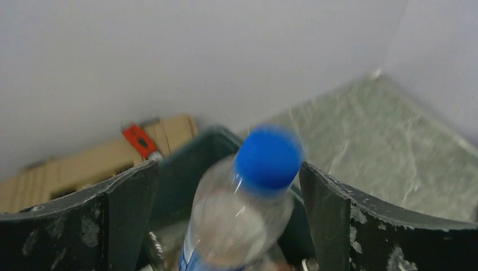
[INFO] gap fingertips the bottle at 243,204 (inches): 1
